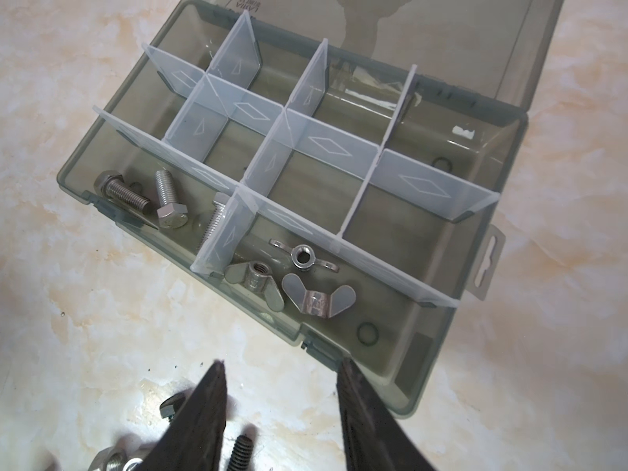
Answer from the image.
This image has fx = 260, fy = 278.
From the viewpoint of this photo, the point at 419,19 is 26.6 cm away.
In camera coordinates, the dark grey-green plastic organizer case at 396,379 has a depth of 18.5 cm.
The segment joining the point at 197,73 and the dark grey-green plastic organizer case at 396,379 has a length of 25.7 cm.
